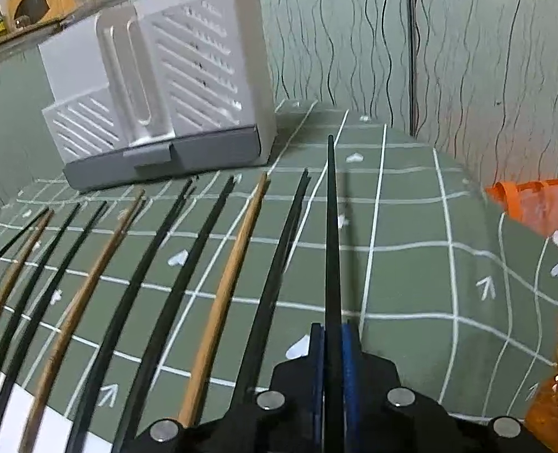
Kindly provide the distance between pixel 374,447 and pixel 370,76. Answer in centimetres.
Answer:
65.2 centimeters
What depth does the camera see pixel 481,117 at? Answer in centimetres.
Answer:
55.2 centimeters
How far from the camera would you say pixel 43,233 is? Answer in centimetres.
Answer:
30.0 centimeters
Compute the depth of pixel 436,290 in camera coordinates. Answer in centimetres.
Answer:
16.3 centimeters
